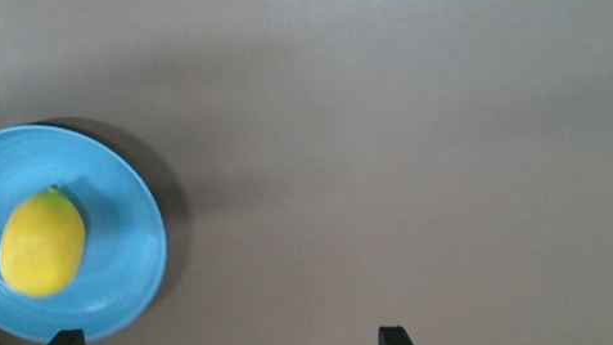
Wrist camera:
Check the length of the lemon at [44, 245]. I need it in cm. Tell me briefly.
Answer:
Best guess, 8.6 cm.
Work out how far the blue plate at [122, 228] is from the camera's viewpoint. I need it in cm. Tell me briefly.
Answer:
Estimated at 43.5 cm.
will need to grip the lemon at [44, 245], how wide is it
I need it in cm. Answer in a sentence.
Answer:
I'd estimate 6.1 cm.
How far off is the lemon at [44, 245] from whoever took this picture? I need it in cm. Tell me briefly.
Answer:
Looks like 38.5 cm.
